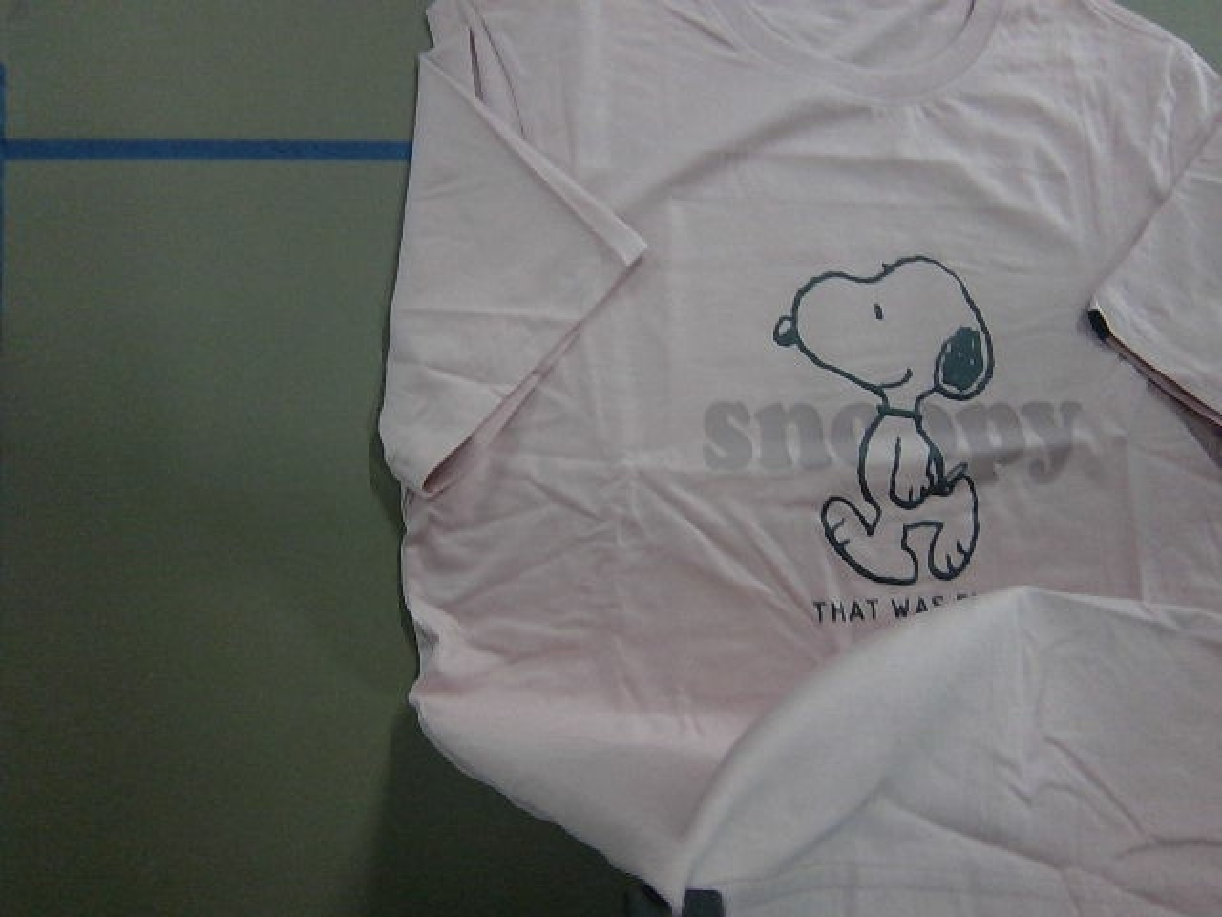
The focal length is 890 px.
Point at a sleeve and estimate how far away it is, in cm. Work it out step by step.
Pixel: (510, 253)
Opposite edges: (401, 242), (628, 269)
Size in pixels = sqrt((628 - 401)^2 + (269 - 242)^2) = 229 px
Physical size ≈ 11.3 cm
Distance = focal length * physical size / size in pixels = 890 * 11.3 / 229 = 43.9 cm
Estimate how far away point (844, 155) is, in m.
0.479
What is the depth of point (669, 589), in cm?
43.0
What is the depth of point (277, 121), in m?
0.434
